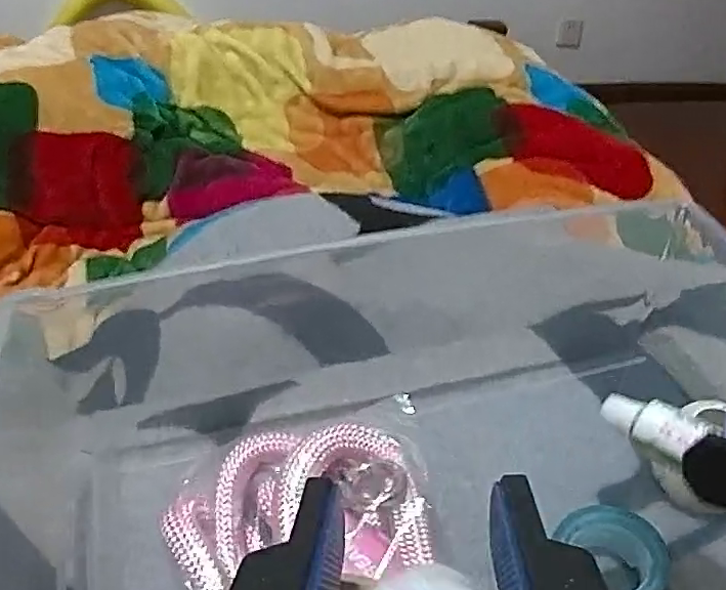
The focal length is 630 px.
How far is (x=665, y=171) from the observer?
0.614 m

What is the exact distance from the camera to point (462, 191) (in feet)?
1.962

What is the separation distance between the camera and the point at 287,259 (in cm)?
19.7

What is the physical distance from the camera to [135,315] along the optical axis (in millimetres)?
194

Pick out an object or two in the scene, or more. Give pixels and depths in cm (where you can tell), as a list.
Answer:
- teal tape ring [608, 546]
- pink rope [227, 517]
- clear plastic box [31, 394]
- patchwork quilt [235, 135]: 70.4 cm

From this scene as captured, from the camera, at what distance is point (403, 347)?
0.783 ft

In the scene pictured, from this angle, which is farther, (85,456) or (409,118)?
(409,118)

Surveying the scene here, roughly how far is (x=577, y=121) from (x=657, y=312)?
458mm

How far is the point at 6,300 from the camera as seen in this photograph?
0.179 metres

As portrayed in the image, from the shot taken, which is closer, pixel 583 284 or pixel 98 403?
pixel 98 403

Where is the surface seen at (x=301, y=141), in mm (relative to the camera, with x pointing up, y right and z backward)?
(179, -73, -720)

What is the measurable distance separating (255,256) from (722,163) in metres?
1.941

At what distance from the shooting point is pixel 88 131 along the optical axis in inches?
22.80

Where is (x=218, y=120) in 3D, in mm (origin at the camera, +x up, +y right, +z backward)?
(203, -169, -701)

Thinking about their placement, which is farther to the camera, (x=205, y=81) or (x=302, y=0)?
(x=302, y=0)

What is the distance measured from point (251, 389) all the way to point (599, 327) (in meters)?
0.150

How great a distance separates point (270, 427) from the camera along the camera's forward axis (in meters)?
0.236

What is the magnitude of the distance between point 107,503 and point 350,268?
122 millimetres
